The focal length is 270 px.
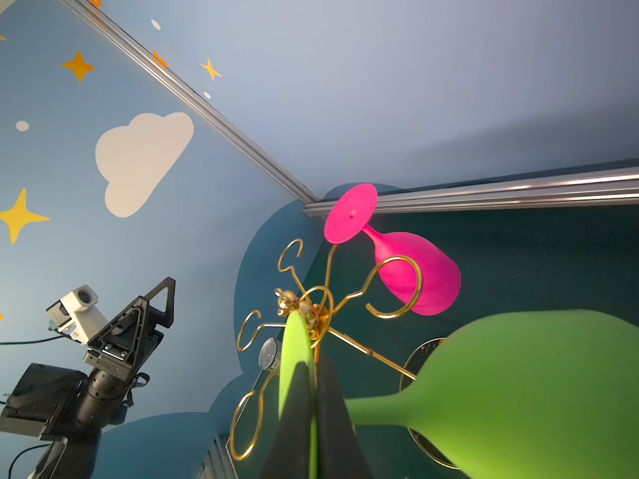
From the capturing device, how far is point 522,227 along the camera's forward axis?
1.530 feet

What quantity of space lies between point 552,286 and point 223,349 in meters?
0.793

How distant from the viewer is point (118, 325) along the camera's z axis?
351 millimetres

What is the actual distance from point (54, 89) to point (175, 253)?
1.474ft

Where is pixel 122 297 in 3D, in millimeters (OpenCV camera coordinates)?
(-505, 136, 675)

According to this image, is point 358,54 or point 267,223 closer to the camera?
point 358,54

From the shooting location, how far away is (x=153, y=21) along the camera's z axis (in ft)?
1.724

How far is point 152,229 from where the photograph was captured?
2.298 ft

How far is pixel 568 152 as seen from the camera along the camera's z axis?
39.3 cm

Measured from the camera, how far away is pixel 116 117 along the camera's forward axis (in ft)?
2.094

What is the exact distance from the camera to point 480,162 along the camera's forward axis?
18.80 inches

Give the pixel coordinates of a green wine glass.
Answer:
(543, 394)

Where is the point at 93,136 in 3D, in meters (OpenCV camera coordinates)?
(-0.555, -0.237, 0.616)

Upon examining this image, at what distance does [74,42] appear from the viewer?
0.582 m

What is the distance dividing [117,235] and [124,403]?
1.357 feet

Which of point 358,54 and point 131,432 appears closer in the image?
point 358,54

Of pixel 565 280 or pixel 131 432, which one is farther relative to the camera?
pixel 131 432

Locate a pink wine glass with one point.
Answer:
(437,276)

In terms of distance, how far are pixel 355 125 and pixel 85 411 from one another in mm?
608
